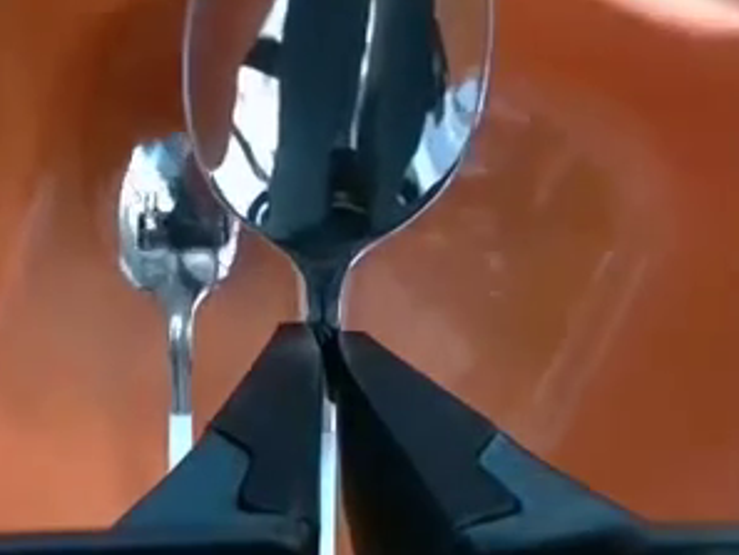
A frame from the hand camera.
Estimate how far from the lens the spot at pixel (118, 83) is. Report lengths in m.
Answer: Approx. 0.142 m.
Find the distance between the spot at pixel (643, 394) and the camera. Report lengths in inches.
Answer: Approx. 6.7 in.
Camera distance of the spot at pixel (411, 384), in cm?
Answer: Approx. 8.7 cm.
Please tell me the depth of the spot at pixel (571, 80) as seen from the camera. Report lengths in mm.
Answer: Approx. 149 mm.
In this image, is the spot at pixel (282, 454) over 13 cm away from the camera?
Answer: No.
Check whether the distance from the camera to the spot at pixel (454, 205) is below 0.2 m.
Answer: Yes.
